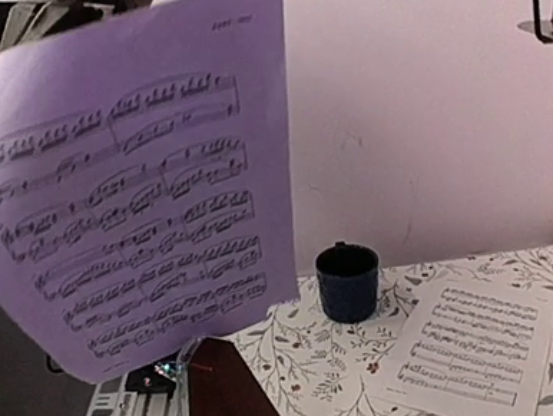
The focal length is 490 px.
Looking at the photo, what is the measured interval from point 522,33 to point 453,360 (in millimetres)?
542

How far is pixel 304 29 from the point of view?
0.722 m

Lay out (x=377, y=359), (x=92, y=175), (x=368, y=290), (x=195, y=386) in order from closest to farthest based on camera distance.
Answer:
(x=92, y=175), (x=195, y=386), (x=377, y=359), (x=368, y=290)

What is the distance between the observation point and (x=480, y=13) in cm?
70.3

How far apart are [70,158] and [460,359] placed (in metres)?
0.555

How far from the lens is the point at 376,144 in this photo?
0.801 m

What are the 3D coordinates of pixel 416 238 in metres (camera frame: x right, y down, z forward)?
(0.258, 0.056, 0.876)

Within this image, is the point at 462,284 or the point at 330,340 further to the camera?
the point at 462,284

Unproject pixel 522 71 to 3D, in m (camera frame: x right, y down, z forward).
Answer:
(0.415, -0.239, 0.740)

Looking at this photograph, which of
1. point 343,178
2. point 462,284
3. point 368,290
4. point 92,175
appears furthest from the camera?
point 343,178

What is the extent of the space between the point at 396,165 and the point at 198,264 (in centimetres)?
61.7

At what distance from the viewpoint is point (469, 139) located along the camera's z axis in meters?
0.796

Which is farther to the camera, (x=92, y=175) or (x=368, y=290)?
(x=368, y=290)

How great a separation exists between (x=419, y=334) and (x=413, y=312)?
54mm

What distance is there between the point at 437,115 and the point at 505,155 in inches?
6.06

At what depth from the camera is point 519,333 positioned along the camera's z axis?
0.614m

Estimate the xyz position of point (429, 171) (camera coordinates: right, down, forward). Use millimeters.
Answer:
(264, -65, 821)

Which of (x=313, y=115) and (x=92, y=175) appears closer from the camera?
(x=92, y=175)

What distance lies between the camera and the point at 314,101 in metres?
0.771

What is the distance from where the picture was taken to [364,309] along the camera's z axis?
0.685 meters

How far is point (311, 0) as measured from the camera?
2.304 ft

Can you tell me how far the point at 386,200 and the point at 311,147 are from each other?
0.165m

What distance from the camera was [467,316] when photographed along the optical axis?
0.667 metres
